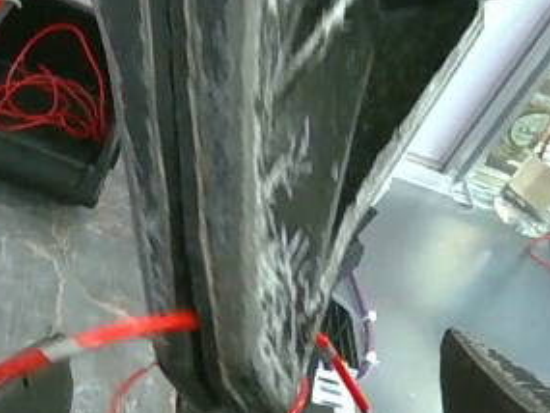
Depth of the point at (365,313) from the viewer? [centimeters]
=> 60.7
Depth of the point at (49,267) from the viewer? [centimeters]
=> 51.5
Depth of the point at (278,286) from the viewer? [centimeters]
=> 8.3
Depth of the point at (425,6) from the viewer? [centimeters]
=> 12.4
Depth of the point at (421,361) from the viewer? [centimeters]
=> 59.9
Depth of the point at (442,53) from the viewer? [centimeters]
=> 11.9
Need depth of the point at (286,392) from the camera. [centimeters]
=> 8.4
